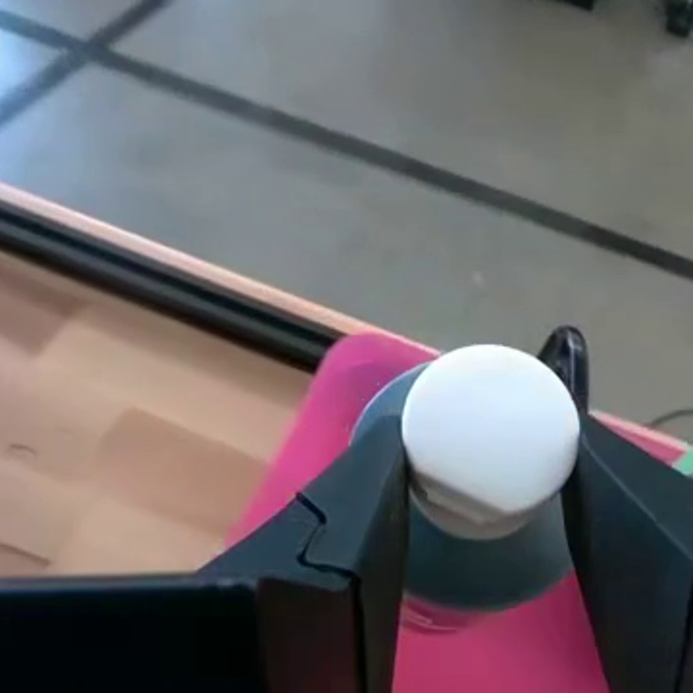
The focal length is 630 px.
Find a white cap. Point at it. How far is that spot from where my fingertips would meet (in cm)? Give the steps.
Where the fingertips would meet: pixel (498, 447), depth: about 10.9 cm
White cap: pixel (489, 412), depth: about 9.4 cm
Forward = object depth - fingertip depth = 9.4 - 10.9 = -1.5 cm
Right of the fingertips: about -0.3 cm
Down from the fingertips: about -0.8 cm
Straight-line distance = sqrt(forward^2 + right^2 + down^2) = sqrt((-1.5)^2 + (-0.3)^2 + (-0.8)^2) = 1.7 cm
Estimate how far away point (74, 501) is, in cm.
27.3
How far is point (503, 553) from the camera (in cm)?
11.0
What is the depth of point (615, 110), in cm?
196.0
